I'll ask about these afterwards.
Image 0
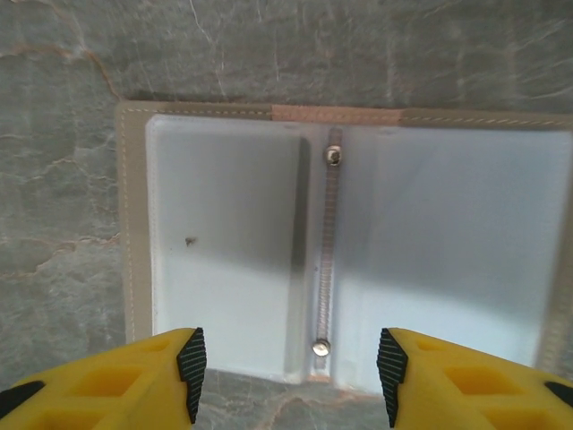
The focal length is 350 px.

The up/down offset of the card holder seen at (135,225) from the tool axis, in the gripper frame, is 5 millimetres up.
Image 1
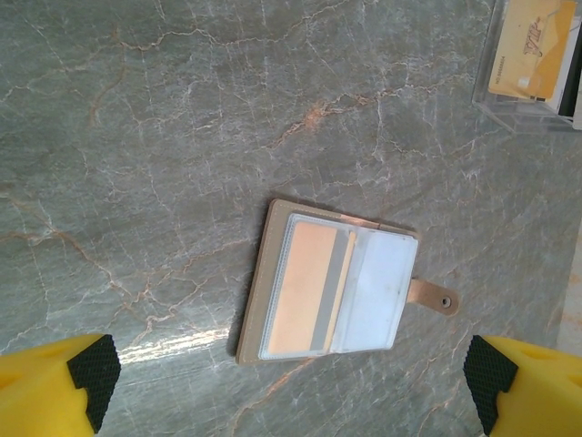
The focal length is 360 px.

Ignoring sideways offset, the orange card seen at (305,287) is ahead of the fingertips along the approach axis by 122 millimetres.
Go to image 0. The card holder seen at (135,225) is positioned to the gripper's left.
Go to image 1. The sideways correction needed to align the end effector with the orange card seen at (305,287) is 9 millimetres to the right.
